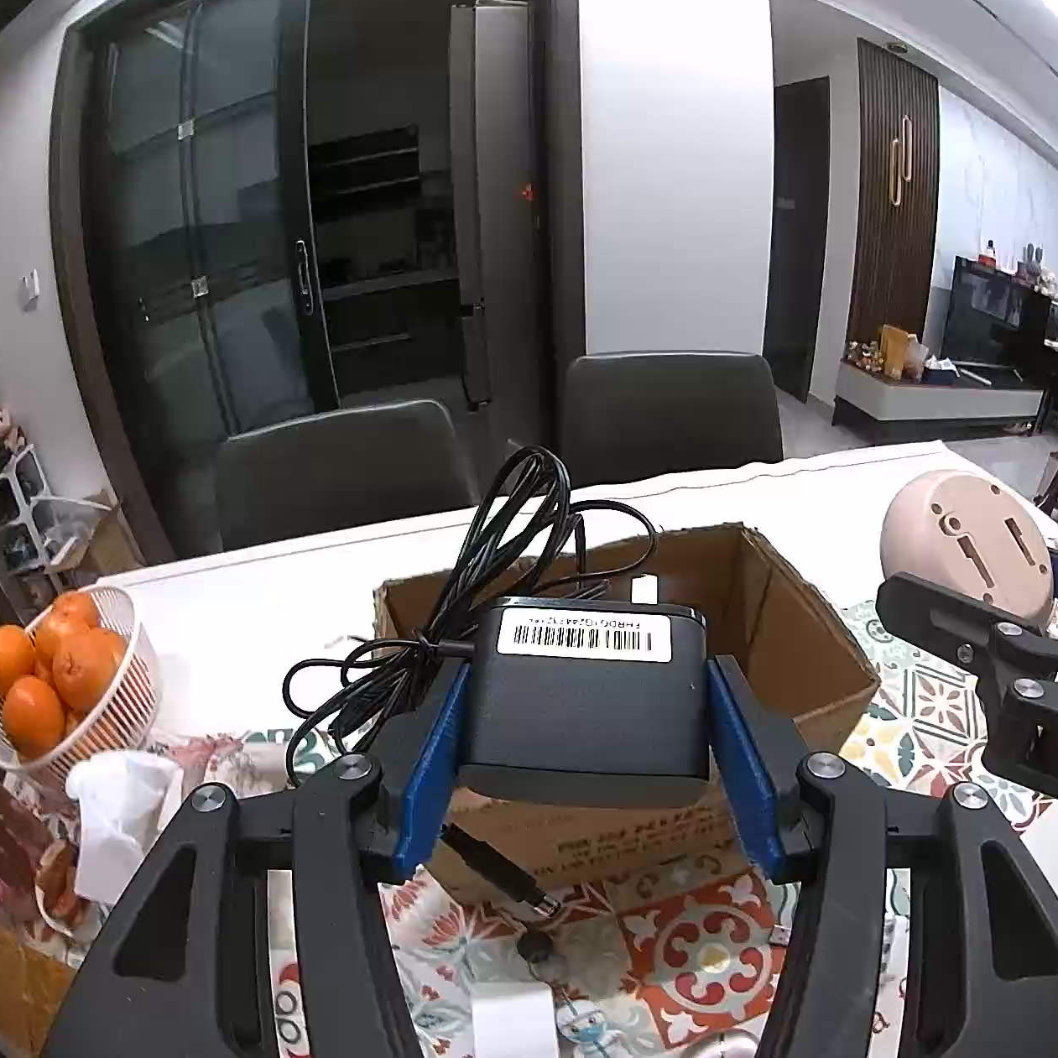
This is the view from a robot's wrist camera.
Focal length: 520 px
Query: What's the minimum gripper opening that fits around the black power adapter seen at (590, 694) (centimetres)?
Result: 4.9 cm.
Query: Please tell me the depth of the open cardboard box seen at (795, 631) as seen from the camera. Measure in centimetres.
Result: 28.6 cm.
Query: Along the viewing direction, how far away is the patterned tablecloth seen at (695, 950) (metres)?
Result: 0.228 m.
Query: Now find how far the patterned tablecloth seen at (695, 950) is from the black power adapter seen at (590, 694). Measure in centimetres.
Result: 25.5 cm.
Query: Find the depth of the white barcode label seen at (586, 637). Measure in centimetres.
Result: 10.7 cm.
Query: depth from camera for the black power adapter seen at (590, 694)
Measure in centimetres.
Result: 10.0 cm.
